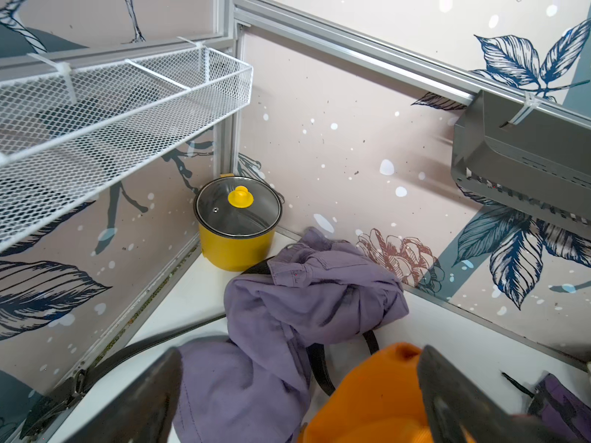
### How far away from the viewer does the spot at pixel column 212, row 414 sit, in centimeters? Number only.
36.1

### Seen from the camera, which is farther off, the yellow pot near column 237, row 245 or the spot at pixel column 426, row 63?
yellow pot near column 237, row 245

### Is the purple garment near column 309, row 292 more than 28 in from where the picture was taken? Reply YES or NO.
NO

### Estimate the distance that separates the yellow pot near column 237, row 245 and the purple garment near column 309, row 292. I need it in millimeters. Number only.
154

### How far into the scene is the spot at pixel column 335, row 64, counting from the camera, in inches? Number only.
17.0

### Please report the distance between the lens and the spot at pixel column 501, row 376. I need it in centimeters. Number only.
51.6

